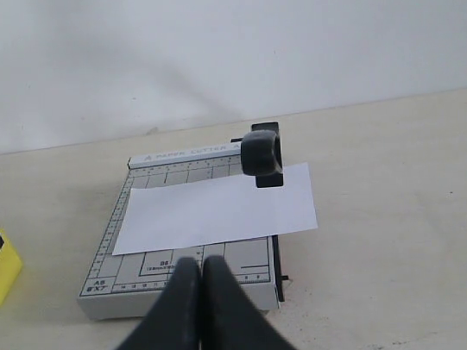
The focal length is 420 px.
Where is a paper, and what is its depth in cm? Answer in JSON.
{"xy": [206, 212], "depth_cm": 45.1}
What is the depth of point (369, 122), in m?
0.597
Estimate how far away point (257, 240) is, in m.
0.397
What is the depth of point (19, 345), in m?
0.408
